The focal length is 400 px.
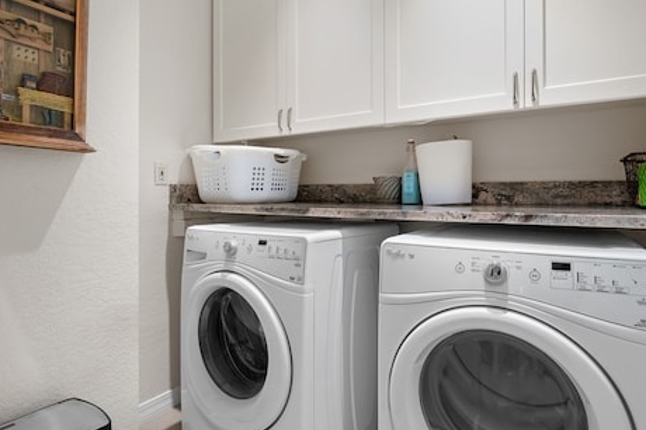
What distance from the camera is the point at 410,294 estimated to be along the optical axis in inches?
46.9

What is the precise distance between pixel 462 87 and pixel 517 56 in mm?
224

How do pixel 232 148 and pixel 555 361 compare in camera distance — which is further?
pixel 232 148

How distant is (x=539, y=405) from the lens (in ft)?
3.61

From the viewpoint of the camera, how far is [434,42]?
1608 millimetres

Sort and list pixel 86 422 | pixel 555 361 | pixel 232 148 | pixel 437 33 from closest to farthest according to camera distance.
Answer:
pixel 555 361, pixel 86 422, pixel 437 33, pixel 232 148

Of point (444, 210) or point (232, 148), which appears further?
point (232, 148)

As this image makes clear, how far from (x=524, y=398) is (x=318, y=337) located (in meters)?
0.65

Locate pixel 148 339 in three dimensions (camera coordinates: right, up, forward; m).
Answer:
(-0.87, -0.62, 2.14)

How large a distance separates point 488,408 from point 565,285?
1.48ft

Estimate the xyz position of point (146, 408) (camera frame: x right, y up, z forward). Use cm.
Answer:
(-85, -94, 210)

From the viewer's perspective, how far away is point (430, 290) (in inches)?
45.4

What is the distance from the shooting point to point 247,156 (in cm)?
197

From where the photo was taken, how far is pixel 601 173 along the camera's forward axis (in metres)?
1.52

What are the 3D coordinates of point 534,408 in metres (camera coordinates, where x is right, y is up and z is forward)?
(0.59, -0.54, 1.11)

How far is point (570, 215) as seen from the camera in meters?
1.15

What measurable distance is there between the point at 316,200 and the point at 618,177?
1.46 meters

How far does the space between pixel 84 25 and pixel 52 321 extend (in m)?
0.99

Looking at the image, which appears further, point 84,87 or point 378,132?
point 378,132

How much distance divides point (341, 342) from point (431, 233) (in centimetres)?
51

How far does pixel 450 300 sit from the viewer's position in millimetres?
1117

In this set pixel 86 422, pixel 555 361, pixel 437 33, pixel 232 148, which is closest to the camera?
pixel 555 361

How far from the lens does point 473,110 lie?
5.02 ft
